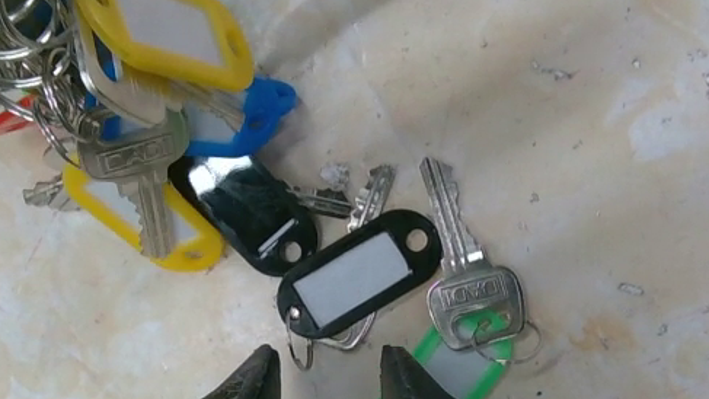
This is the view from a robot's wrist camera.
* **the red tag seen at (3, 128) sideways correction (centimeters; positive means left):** 10.2
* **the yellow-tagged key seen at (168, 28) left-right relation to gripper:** left
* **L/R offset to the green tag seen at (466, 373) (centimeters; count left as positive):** -3.6
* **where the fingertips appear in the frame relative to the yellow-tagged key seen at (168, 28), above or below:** below
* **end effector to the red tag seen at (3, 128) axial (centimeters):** 6.8
